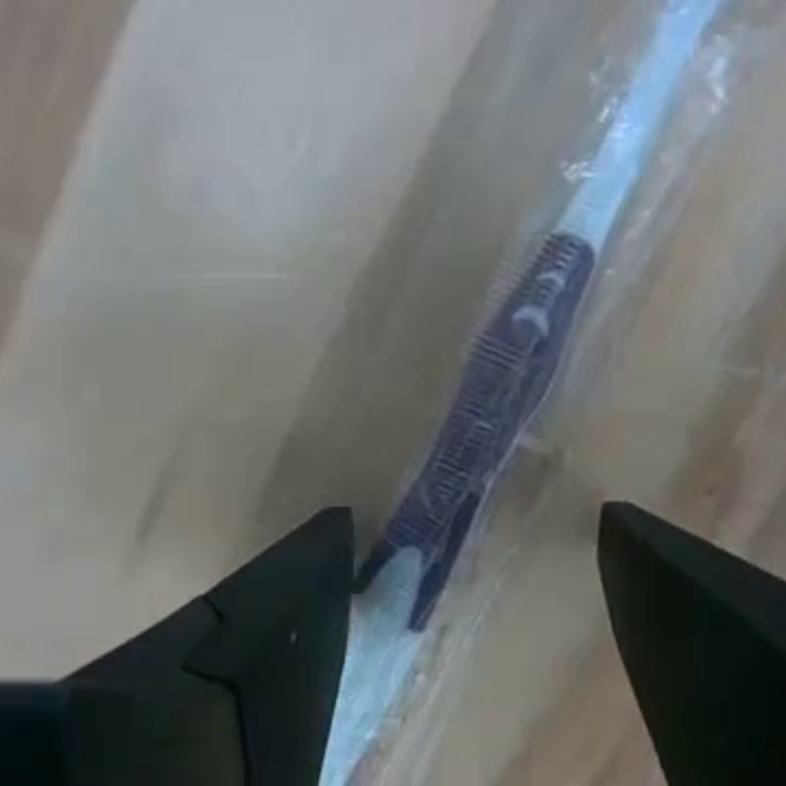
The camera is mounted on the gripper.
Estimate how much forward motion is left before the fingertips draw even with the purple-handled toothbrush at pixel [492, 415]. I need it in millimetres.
6 mm

